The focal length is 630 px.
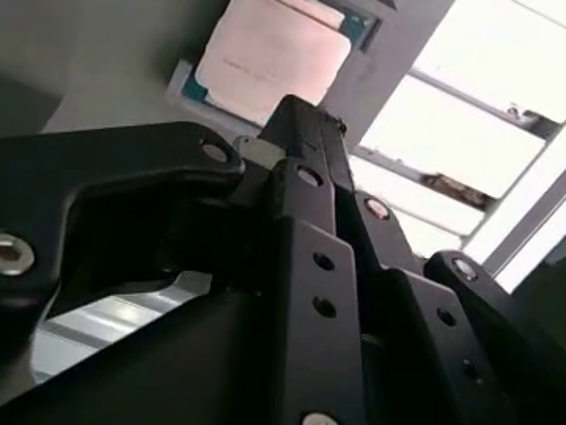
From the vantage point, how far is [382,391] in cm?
9.0

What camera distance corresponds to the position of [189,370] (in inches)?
3.00

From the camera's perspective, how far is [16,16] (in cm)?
21.1

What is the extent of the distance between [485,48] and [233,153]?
141 mm

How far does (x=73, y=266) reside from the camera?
0.328 feet

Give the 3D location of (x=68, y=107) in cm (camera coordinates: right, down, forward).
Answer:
(-8.2, -4.0, 23.1)

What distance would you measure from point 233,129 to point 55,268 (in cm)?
15.9

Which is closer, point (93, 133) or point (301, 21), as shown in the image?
point (93, 133)

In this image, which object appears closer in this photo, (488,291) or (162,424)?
(162,424)

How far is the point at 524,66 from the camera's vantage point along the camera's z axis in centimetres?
22.9

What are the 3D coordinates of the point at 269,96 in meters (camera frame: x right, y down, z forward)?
(-0.005, -0.040, 0.213)

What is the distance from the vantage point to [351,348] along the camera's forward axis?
82 millimetres

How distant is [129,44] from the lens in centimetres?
21.7

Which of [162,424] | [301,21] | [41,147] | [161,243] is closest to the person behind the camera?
[162,424]

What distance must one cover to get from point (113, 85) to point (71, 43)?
2.1cm

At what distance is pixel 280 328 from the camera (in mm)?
78

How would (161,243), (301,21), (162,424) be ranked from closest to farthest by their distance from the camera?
1. (162,424)
2. (161,243)
3. (301,21)

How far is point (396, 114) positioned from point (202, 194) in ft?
0.479

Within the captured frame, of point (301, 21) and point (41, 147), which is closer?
point (41, 147)

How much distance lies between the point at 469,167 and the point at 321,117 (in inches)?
4.18

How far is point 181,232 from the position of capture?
0.113 meters

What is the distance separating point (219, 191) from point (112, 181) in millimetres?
23

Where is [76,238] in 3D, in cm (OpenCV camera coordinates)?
(-3.2, 0.4, 9.5)
